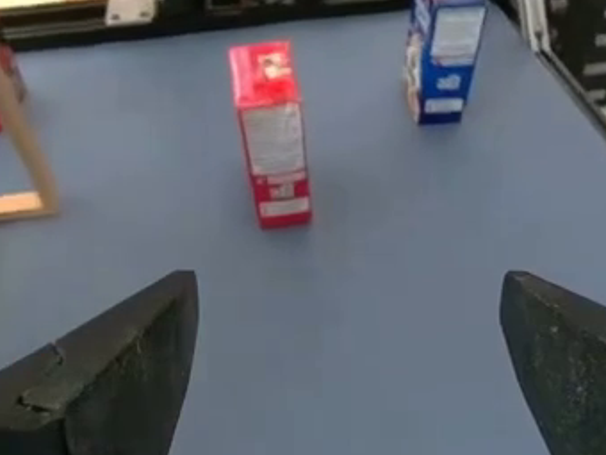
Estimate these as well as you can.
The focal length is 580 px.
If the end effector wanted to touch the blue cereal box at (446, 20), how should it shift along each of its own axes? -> right 10.3 cm, up 3.0 cm, forward 37.0 cm
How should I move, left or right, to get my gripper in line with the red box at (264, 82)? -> left
